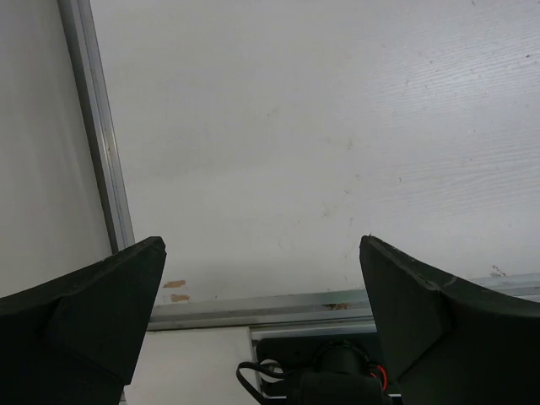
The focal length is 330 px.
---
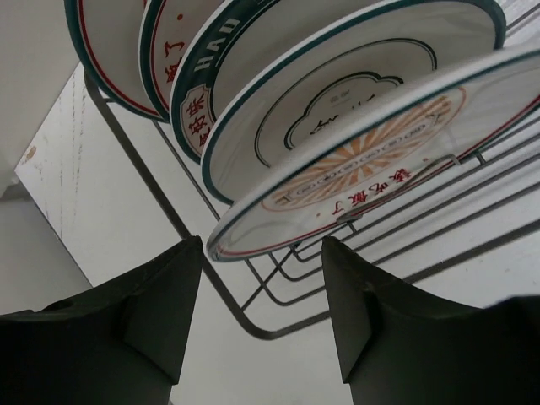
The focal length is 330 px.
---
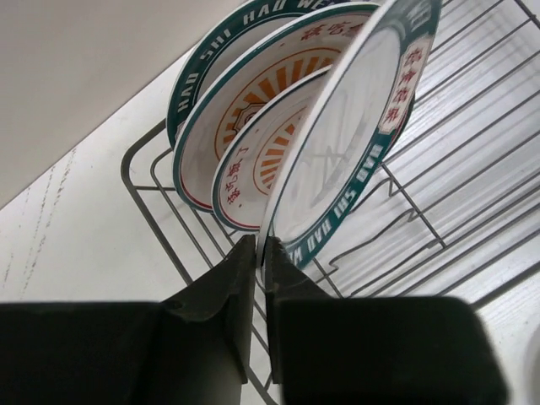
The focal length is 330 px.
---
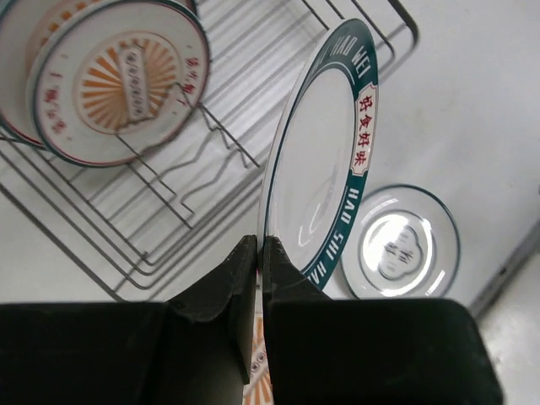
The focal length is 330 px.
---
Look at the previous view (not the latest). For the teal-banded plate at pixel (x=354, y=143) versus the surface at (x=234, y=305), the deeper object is the teal-banded plate at pixel (x=354, y=143).
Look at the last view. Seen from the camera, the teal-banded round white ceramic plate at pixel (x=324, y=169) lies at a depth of 20.1 cm.
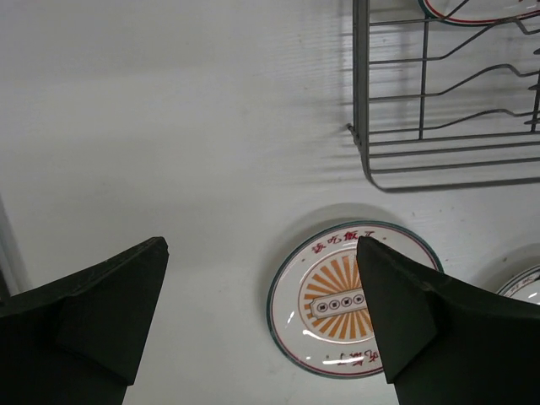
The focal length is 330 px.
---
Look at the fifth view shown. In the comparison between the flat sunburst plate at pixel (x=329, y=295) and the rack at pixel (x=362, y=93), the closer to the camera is the rack.
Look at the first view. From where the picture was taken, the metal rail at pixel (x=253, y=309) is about 39.9 cm away.
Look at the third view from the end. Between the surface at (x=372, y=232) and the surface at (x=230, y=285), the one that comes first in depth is the surface at (x=230, y=285).
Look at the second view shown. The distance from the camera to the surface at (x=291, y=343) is 36.8 cm.
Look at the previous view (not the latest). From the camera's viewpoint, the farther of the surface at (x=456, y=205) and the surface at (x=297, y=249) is the surface at (x=456, y=205).
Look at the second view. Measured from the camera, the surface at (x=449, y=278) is 28.2 cm away.
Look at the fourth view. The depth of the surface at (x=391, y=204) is 45.6 cm.
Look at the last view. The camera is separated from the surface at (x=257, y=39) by 29.6 cm.
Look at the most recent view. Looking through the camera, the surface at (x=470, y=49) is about 30.9 cm away.
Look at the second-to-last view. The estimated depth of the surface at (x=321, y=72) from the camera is 16.8 cm.
